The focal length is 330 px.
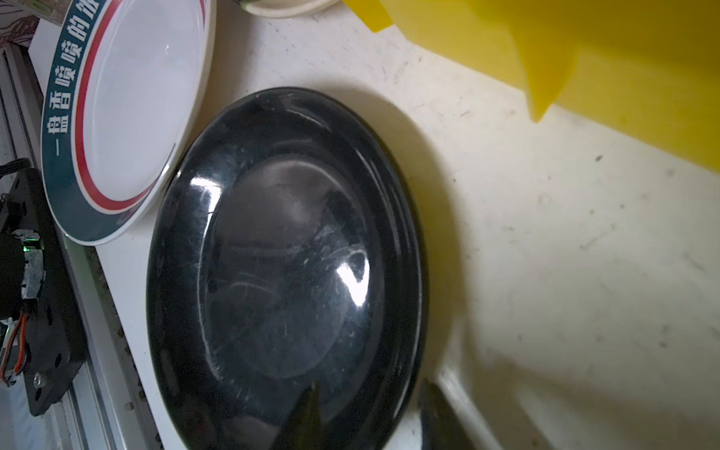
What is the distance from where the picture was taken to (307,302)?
13.5 centimetres

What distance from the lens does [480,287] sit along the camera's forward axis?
0.355ft

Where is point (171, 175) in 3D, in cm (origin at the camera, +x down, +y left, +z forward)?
(-2.6, 10.2, 18.3)

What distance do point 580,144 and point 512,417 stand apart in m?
0.079

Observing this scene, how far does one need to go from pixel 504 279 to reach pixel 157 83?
0.236 metres

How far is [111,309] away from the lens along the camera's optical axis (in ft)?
0.829

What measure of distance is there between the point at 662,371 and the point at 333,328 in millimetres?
98

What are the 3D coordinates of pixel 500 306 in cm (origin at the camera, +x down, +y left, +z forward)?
(2.4, -4.4, 10.5)

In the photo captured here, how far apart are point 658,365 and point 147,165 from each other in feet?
0.844

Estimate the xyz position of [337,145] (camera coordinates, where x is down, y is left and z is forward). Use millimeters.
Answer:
(-27, 8, 119)

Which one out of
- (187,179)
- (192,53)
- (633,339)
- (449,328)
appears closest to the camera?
(633,339)

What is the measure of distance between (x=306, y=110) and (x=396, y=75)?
3.7 cm

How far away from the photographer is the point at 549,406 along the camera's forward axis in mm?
97

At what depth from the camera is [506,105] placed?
10.3 cm

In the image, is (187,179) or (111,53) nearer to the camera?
(187,179)

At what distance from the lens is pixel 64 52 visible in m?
0.267

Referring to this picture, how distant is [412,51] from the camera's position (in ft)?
0.402

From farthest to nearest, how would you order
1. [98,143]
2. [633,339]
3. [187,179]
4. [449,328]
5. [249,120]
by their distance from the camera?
[98,143] → [187,179] → [249,120] → [449,328] → [633,339]

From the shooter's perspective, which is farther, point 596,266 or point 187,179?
point 187,179

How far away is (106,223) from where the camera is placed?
0.694 ft

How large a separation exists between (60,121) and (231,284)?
0.229m

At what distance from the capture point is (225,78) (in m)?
0.185

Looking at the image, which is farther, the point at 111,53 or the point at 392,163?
the point at 111,53
